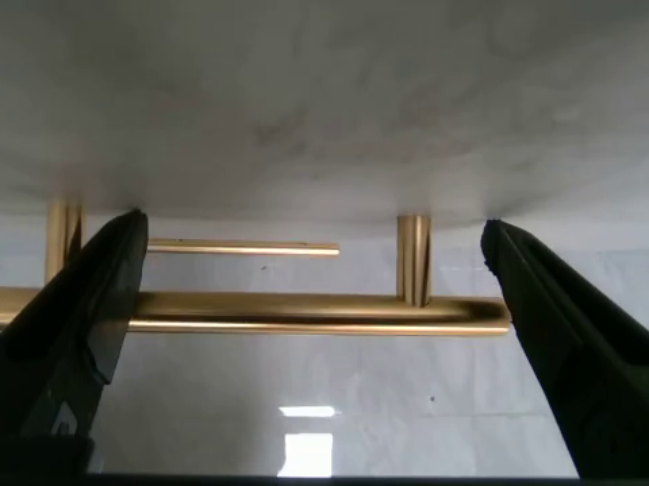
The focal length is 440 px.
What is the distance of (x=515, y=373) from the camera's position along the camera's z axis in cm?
55.5

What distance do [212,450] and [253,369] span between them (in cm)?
10.9

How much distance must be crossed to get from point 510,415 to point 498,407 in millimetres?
19

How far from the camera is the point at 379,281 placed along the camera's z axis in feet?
1.68

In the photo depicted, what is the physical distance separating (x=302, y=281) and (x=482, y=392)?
0.26 meters

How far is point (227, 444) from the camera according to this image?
0.51 meters

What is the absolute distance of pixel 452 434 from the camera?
0.54m

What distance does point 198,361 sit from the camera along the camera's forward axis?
1.621 feet

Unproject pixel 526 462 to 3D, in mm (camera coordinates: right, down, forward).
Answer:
(244, 268, 558)

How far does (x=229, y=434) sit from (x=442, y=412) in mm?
255

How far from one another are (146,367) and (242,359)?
0.11 m

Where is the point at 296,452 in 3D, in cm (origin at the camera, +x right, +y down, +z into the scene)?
(-3.4, 25.0, 52.2)

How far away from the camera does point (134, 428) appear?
492 mm

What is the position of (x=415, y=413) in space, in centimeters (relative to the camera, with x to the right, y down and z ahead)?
(10.7, 20.4, 53.7)

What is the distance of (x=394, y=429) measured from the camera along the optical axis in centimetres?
53.4

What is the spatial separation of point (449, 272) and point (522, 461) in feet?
0.83

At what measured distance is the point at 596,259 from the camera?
57.1 centimetres

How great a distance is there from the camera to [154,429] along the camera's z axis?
496mm
